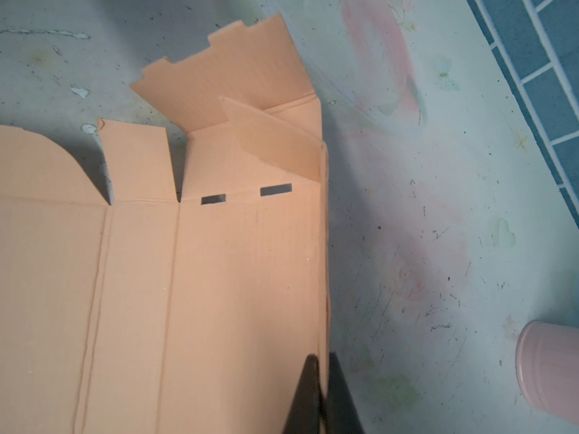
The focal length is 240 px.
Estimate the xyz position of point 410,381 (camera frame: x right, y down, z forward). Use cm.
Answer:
(10.9, 13.8, 20.4)

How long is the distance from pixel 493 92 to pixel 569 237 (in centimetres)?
22.5

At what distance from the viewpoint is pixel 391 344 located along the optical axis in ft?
0.672

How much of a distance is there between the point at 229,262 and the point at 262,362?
5.0 cm

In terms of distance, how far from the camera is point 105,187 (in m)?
0.171

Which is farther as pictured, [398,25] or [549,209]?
[549,209]

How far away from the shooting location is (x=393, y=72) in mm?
262

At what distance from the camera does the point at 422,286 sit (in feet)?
0.737

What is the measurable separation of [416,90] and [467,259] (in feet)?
0.612

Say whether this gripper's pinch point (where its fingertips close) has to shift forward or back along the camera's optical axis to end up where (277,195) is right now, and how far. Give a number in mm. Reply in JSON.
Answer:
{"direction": "forward", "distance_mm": 41}

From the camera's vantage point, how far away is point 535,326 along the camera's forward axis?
249 millimetres

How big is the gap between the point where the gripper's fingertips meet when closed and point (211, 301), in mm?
70

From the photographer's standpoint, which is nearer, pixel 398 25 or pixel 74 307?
pixel 74 307

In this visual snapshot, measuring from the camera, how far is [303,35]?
0.236 m

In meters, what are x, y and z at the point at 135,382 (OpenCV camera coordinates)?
(-0.084, 0.086, 0.143)

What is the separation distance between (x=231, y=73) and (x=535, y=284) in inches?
15.54

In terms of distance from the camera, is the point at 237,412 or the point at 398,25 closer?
the point at 237,412

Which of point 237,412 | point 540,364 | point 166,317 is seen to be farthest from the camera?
point 540,364

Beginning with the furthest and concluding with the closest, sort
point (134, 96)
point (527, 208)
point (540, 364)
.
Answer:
point (527, 208), point (540, 364), point (134, 96)

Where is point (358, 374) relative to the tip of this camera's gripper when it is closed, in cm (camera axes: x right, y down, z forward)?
(4.6, 6.7, 10.0)

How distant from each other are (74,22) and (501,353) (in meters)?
0.456

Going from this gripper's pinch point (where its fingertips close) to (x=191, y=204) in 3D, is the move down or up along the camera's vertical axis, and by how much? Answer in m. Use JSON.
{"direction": "up", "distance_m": 0.061}

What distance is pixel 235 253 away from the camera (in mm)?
138

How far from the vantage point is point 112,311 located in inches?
5.93

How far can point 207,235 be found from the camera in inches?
5.88

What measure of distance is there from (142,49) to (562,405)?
46.7cm

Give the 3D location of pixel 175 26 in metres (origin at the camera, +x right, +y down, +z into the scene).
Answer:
(-0.084, -0.135, 0.203)
